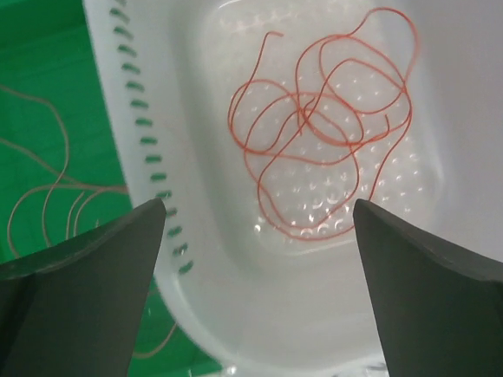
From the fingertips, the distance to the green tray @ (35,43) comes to 35.2 cm.
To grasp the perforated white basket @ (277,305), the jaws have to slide right.
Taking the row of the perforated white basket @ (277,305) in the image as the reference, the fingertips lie above it.
